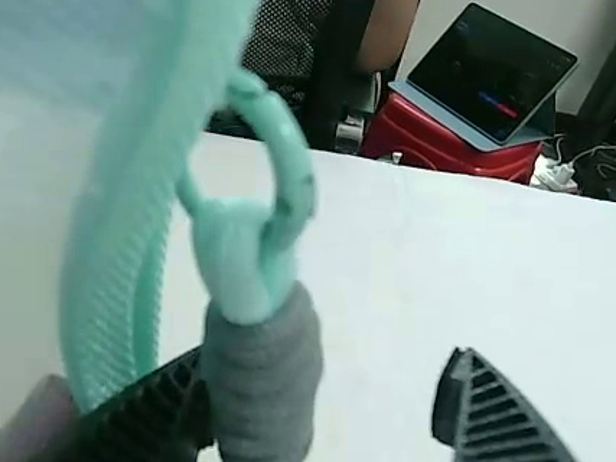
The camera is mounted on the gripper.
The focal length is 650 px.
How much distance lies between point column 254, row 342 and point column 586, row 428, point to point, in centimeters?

About 21.8 centimeters apart.

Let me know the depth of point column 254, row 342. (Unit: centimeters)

Looks like 11.4 centimeters.

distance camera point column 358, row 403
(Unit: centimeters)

About 26.1 centimeters.

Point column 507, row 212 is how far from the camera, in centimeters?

Around 39.0 centimeters.

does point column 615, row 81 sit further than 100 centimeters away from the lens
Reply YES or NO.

YES

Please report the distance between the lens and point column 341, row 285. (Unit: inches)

I'd say 12.2 inches.

